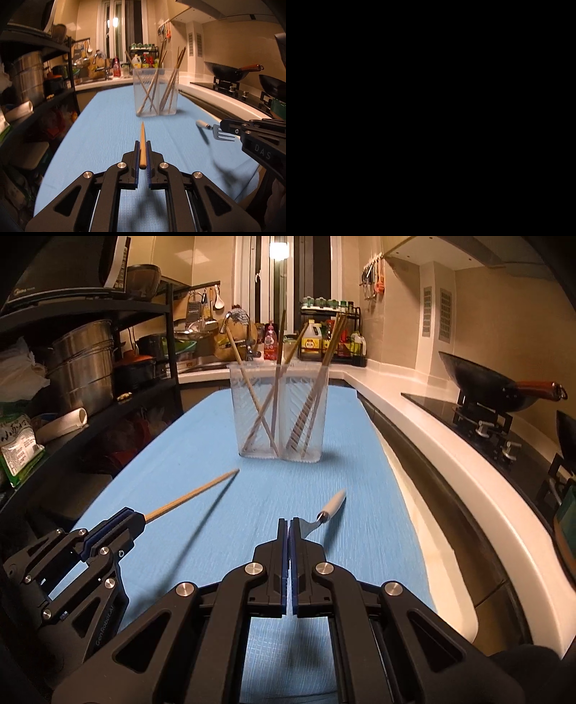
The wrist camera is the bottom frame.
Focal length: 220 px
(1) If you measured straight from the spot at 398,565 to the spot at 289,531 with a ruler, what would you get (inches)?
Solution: Approximately 5.8 inches
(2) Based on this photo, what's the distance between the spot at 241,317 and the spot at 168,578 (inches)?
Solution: Approximately 53.6 inches
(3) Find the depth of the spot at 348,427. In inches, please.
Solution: Approximately 18.9 inches
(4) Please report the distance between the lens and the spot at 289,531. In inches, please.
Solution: Approximately 4.7 inches
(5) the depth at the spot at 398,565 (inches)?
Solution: Approximately 7.5 inches
